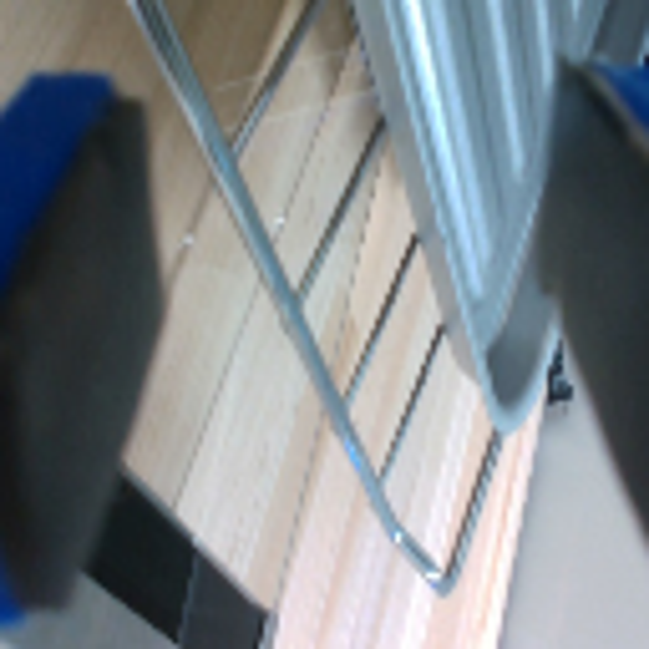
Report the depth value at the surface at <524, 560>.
approximately 60.5 cm
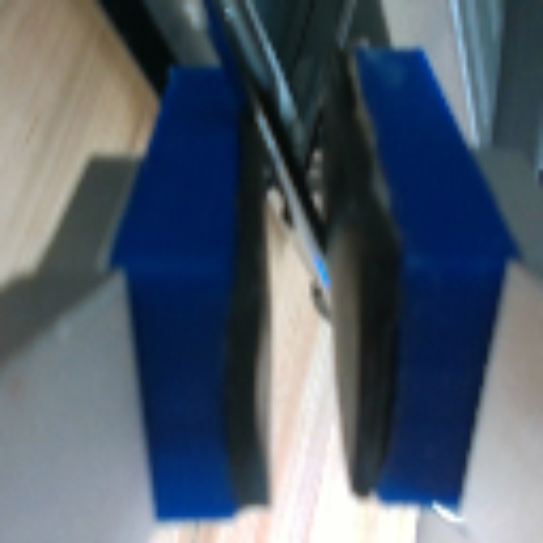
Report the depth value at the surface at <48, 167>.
approximately 15.2 cm
